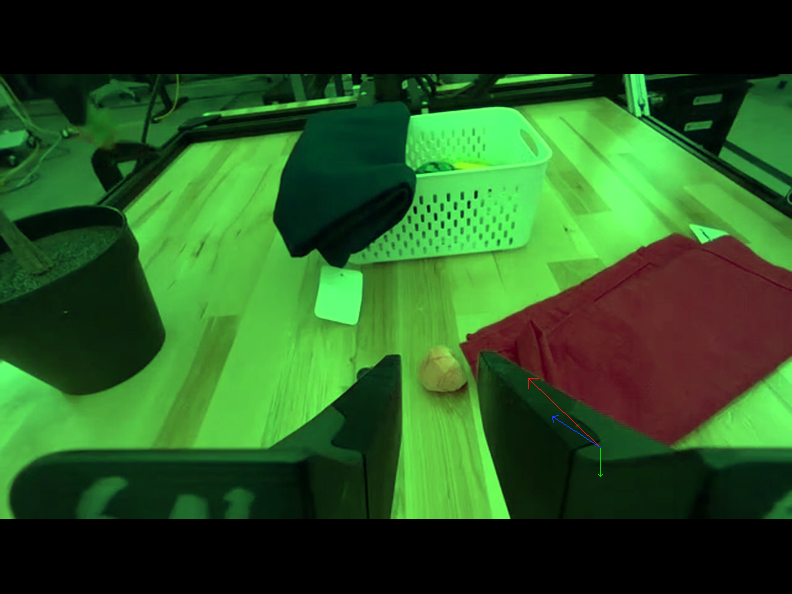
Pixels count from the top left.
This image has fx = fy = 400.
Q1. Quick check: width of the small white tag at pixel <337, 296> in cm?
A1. 3.6 cm

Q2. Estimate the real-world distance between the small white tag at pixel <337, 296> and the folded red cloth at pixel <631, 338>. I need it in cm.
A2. 21.5 cm

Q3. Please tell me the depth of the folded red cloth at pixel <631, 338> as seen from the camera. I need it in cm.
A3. 26.7 cm

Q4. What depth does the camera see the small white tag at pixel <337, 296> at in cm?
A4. 32.3 cm

